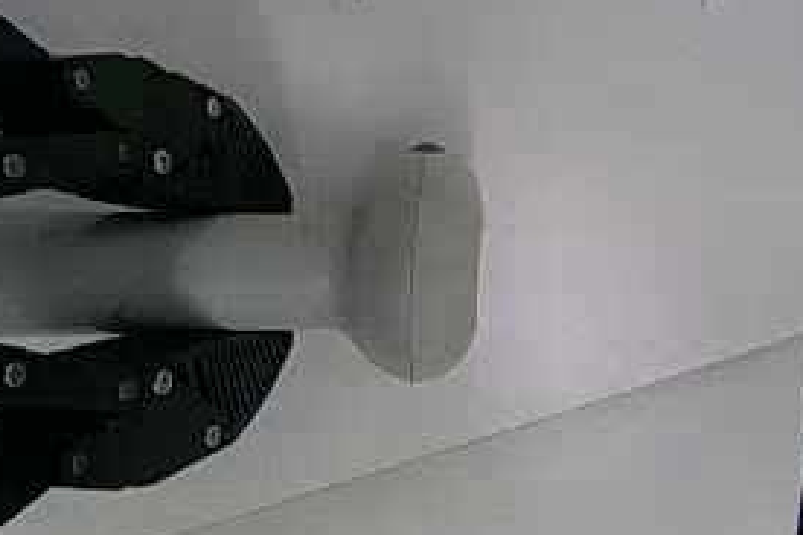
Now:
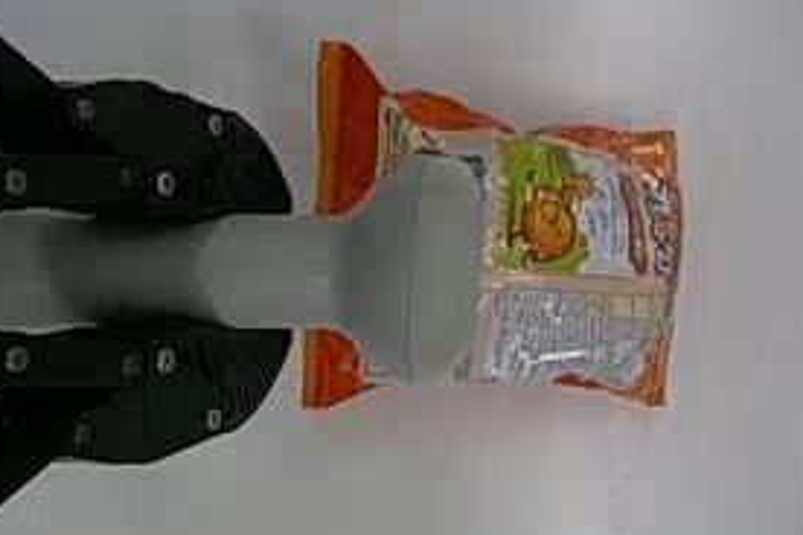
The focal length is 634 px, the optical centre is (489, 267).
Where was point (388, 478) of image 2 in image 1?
out of view
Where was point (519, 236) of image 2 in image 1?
out of view
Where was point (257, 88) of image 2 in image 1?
out of view
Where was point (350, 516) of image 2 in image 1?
out of view
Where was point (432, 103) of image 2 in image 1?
out of view
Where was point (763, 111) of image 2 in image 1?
out of view
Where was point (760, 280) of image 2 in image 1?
out of view
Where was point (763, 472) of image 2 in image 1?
out of view
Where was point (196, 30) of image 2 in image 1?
out of view
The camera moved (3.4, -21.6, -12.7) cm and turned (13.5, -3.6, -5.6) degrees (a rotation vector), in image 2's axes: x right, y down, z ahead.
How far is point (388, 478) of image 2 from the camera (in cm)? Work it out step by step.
Same point in image 1: out of view, so can't triangulate
Depth ≈ 35.1 cm
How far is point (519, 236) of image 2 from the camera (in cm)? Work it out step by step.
Same point in image 1: out of view, so can't triangulate
Depth ≈ 30.1 cm
